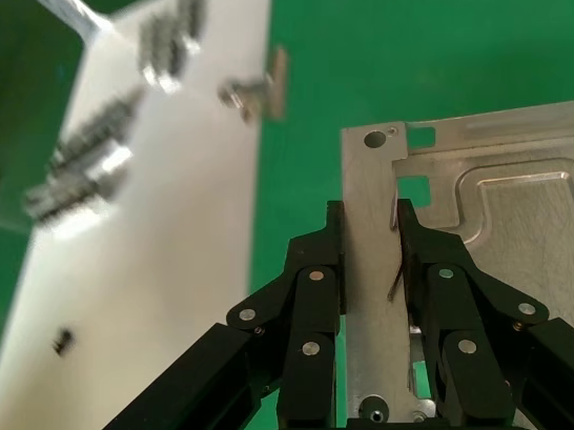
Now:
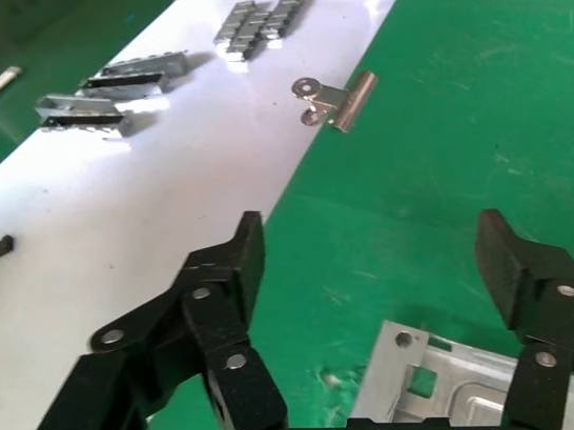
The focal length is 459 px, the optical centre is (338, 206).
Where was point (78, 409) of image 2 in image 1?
on the gripper
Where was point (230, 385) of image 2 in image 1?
on the gripper
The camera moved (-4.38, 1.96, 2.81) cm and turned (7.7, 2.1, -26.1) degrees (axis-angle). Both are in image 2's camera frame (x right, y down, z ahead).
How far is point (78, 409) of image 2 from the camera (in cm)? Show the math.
Same point in image 1: it moves with the camera, so can't triangulate
Depth ≈ 8.4 cm
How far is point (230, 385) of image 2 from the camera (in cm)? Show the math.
Same point in image 1: it moves with the camera, so can't triangulate
Depth ≈ 8.8 cm
